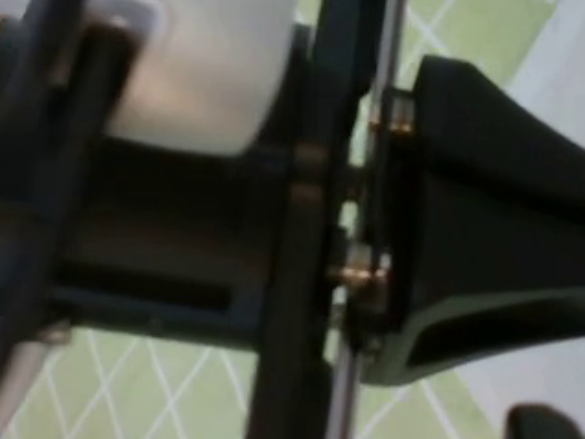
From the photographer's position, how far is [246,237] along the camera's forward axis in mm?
193

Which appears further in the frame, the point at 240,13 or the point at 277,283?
the point at 277,283

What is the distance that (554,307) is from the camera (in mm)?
214

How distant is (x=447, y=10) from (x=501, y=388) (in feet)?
0.501

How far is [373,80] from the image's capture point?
222 millimetres

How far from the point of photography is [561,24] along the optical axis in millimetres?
356

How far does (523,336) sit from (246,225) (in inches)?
2.55

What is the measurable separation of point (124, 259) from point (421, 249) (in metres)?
0.052

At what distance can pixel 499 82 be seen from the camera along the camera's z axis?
37.8cm

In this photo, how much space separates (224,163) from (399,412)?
210 millimetres

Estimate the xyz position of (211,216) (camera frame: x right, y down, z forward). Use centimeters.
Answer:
(-1.4, 0.0, 19.2)

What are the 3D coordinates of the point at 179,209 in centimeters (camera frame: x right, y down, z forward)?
(-1.9, -0.2, 19.1)

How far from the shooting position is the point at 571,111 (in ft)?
1.105

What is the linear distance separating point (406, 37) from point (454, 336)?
22.5cm

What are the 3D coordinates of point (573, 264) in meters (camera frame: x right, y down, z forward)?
(0.051, 0.008, 0.204)

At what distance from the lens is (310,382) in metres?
0.198

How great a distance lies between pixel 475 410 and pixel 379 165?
169mm

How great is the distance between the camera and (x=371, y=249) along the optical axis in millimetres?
201

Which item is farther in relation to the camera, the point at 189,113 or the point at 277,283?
the point at 277,283

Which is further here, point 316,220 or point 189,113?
point 316,220

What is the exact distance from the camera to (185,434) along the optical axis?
481 mm
